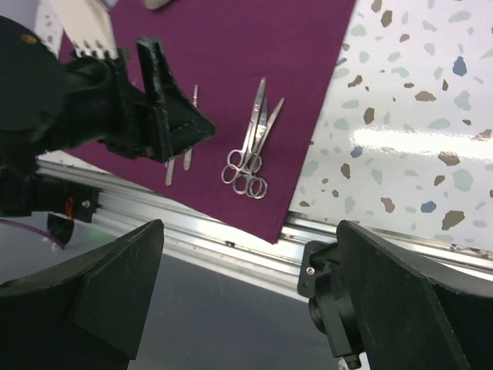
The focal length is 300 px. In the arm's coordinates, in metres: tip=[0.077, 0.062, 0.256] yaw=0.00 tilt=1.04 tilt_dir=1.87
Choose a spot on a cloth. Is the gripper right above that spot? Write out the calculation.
Cloth: at (223, 44)
Where the gripper would land: (344, 220)
Offset right in the picture ≈ -0.171 m
Offset up in the picture ≈ 0.268 m
Picture right, in the arm's axes = (cos(yaw), sin(yaw)) = (cos(0.00), sin(0.00)) = (1.000, 0.000)
Picture up, in the arm's axes = (-sin(yaw), cos(yaw)) = (0.000, 1.000)
Move = offset right × picture right + offset up × picture up = -0.171 × (1.000, 0.000) + 0.268 × (0.000, 1.000) = (-0.171, 0.268) m
New position = tip + move = (0.077, 0.062) + (-0.171, 0.268) = (-0.094, 0.330) m
Length of the move = √((-0.171)² + 0.268²) = 0.318 m
Lined up (within 0.02 m)? 0.318 ≥ 0.02, so no
